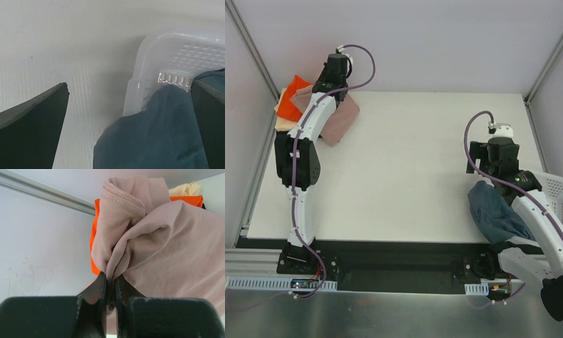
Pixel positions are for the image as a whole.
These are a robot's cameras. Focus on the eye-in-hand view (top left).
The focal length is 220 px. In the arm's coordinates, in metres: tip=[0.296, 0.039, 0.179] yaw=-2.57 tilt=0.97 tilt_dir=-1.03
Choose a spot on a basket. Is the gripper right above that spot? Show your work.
Basket: at (219, 56)
Spot straight below the gripper: (127, 84)
Offset right in the image ~ 0.108 m
Offset up in the image ~ 0.031 m
Image right, in the arm's axes = (cos(yaw), sin(yaw)) = (cos(-2.57), sin(-2.57)) = (-0.841, -0.541)
Image up, in the arm's axes = (-sin(yaw), cos(yaw)) = (0.541, -0.841)
Move = offset right * image right + offset up * image up = 0.108 * (-0.841, -0.541) + 0.031 * (0.541, -0.841) = (-0.074, -0.084) m
Target = tip + move = (0.296, 0.039) + (-0.074, -0.084) = (0.222, -0.045) m
Distance to move = sqrt((-0.074)**2 + (-0.084)**2) = 0.112 m
Lined up (within 0.02 m)? 0.112 >= 0.02, so no
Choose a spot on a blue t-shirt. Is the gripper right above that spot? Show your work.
Blue t-shirt: at (158, 148)
Spot straight below the gripper: (127, 84)
Offset right in the image ~ 0.037 m
Offset up in the image ~ -0.074 m
Image right, in the arm's axes = (cos(yaw), sin(yaw)) = (cos(-2.57), sin(-2.57)) = (-0.841, -0.541)
Image up, in the arm's axes = (-sin(yaw), cos(yaw)) = (0.541, -0.841)
Move = offset right * image right + offset up * image up = 0.037 * (-0.841, -0.541) + (-0.074) * (0.541, -0.841) = (-0.071, 0.042) m
Target = tip + move = (0.296, 0.039) + (-0.071, 0.042) = (0.225, 0.081) m
Distance to move = sqrt((-0.071)**2 + 0.042**2) = 0.082 m
Lined up (within 0.02 m)? 0.082 >= 0.02, so no
